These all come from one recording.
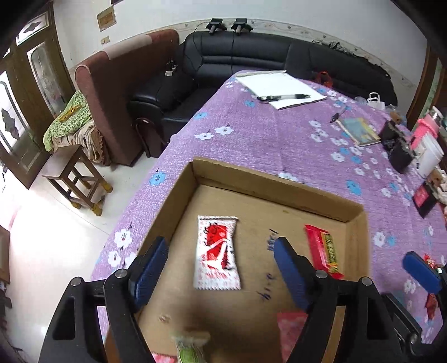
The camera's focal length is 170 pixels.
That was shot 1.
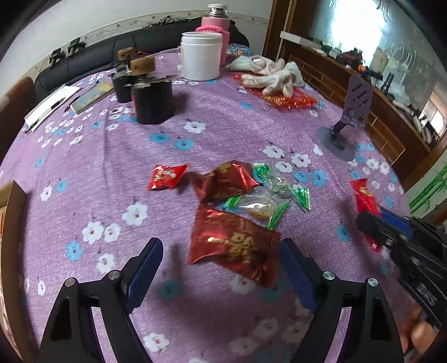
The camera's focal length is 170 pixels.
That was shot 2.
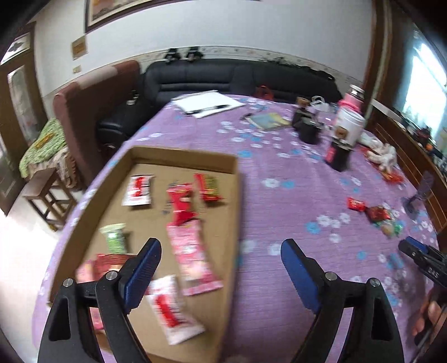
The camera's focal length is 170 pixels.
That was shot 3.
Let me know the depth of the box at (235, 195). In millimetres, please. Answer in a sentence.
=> It's 230 mm away.
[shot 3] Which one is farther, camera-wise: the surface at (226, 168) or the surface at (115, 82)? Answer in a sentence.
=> That would be the surface at (115, 82).
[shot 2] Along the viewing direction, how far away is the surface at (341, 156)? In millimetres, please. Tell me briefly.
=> Approximately 223 mm.
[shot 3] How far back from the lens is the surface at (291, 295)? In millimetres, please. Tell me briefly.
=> 165 mm from the camera.
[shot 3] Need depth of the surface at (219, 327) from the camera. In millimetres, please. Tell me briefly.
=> 118 mm, roughly.
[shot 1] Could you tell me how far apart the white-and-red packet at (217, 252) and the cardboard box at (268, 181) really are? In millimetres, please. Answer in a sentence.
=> It comes to 84 mm.
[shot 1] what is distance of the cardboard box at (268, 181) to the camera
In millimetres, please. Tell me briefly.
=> 165 mm.
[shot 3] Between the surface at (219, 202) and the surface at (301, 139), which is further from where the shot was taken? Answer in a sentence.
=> It would be the surface at (301, 139).
